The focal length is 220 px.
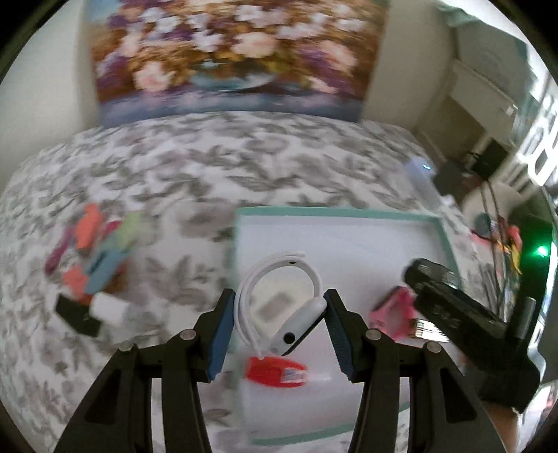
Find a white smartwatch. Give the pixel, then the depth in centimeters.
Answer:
(279, 307), 17.8 centimeters

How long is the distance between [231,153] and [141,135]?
20.3 cm

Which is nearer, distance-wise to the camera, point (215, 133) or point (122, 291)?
point (122, 291)

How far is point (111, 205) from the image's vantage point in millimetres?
233

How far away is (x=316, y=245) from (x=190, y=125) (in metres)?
0.313

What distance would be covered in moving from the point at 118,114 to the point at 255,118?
0.313m

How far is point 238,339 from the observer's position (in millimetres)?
185

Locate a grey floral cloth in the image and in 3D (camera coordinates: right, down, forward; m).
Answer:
(195,167), at (-0.118, -0.103, 0.280)

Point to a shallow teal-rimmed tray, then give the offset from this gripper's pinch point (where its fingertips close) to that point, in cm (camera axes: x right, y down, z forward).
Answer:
(335,211), offset (6.6, -6.7, 10.8)

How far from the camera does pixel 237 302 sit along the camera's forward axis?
0.111 metres

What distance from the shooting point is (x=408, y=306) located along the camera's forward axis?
7.99 inches

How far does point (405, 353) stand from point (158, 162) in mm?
358

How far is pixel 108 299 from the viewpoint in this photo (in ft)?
0.474

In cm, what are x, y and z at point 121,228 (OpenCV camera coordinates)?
(-15.3, -1.1, 16.9)

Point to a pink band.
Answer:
(392, 310)

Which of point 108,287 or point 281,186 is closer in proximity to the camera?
point 108,287

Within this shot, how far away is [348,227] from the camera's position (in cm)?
25.9

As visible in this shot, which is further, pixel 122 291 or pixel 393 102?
pixel 393 102

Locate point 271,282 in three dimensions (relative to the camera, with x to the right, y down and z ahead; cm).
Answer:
(-0.6, 4.2, 20.5)

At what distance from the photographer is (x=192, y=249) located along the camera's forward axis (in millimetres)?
223

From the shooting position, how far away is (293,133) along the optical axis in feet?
1.141

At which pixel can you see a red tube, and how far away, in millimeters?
[276, 373], 155 millimeters
